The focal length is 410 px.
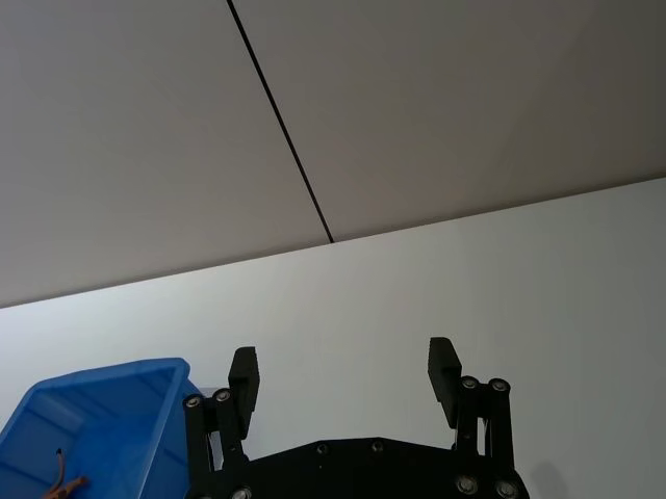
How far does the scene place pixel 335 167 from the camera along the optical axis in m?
0.456

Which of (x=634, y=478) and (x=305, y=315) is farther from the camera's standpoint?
(x=305, y=315)

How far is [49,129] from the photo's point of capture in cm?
45.6

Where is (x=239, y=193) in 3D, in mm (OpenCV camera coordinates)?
(-109, -68, 493)

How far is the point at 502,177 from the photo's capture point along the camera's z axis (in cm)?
44.3

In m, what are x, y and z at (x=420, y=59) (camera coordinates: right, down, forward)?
(0.082, -0.173, 0.370)

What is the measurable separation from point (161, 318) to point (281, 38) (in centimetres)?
36.6

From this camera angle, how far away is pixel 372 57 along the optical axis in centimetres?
37.3

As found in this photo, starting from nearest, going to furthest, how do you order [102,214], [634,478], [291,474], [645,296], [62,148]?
[291,474] < [634,478] < [645,296] < [62,148] < [102,214]

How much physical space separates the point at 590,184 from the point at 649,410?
0.815 feet

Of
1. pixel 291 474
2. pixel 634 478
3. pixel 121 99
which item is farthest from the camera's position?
pixel 121 99

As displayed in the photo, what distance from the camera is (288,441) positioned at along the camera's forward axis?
35.3cm

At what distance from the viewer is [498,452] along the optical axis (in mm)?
122

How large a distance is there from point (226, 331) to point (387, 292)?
0.192m

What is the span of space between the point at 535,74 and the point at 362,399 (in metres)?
0.331

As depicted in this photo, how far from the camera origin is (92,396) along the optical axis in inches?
15.65

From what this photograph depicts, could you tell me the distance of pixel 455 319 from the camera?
38.6cm

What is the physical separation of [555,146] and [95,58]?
0.466 m

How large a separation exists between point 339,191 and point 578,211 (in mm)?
256

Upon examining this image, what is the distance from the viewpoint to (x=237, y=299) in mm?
507

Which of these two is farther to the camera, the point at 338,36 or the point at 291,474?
the point at 338,36

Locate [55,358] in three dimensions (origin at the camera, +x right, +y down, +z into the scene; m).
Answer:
(-0.366, 0.144, 0.541)

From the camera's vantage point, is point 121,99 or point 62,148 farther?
point 62,148
